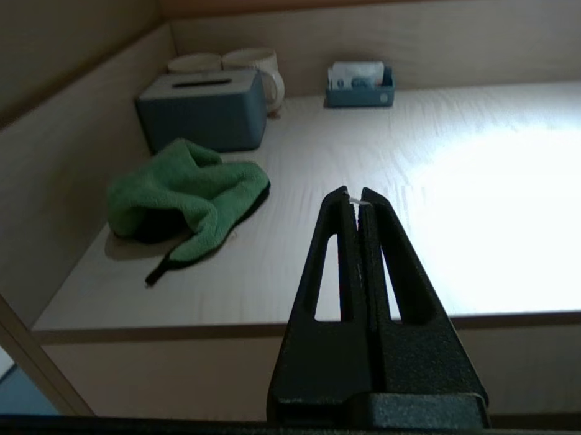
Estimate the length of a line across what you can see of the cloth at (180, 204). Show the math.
Physical size ≈ 15.7 cm
Endpoints: (129, 237), (247, 162)
Size in pixels = √((247 − 129)² + (237 − 162)²) = 140 px
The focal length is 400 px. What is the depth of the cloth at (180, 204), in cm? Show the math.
Distance = focal length × physical size / size in pixels = 400 × 15.7 / 140 = 44.9 cm
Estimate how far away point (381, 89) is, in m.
0.678
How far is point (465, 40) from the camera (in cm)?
70.3
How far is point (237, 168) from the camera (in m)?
0.471
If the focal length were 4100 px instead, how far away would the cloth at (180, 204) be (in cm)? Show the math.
Distance = focal length × physical size / size in pixels = 4100 × 15.7 / 140 = 459.8 cm
